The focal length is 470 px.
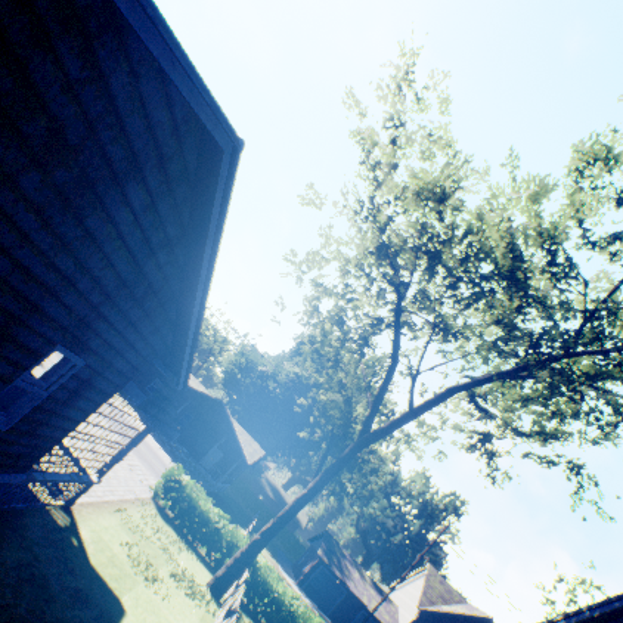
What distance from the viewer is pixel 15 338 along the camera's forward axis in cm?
565

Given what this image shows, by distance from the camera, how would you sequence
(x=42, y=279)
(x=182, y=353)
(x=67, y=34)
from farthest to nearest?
(x=182, y=353), (x=42, y=279), (x=67, y=34)

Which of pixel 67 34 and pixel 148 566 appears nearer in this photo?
pixel 67 34

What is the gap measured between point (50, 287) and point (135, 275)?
1.42m

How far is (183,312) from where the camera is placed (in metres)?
8.56

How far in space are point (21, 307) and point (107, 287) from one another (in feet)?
4.15

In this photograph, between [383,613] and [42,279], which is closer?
[42,279]

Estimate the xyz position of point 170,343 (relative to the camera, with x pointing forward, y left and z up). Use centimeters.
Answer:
(965, 298, -69)

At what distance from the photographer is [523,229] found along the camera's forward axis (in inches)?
576

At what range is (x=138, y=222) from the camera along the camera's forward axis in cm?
601

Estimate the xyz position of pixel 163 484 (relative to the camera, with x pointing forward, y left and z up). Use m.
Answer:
(21.94, 7.30, -8.52)

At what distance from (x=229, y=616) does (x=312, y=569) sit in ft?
116

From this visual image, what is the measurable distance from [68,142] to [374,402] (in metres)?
17.6

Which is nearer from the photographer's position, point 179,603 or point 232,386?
point 179,603

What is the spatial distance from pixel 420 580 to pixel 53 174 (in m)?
56.1

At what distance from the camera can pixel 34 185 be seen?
438 cm

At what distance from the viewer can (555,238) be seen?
14937 mm

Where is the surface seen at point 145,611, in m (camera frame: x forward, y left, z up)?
(11.07, 4.22, -7.62)

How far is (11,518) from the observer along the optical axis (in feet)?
30.1

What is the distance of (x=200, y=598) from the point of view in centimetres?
1533

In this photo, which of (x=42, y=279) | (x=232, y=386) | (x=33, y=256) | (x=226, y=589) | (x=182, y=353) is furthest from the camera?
(x=232, y=386)

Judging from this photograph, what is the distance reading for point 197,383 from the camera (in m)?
54.2

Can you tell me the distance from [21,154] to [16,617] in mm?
7316
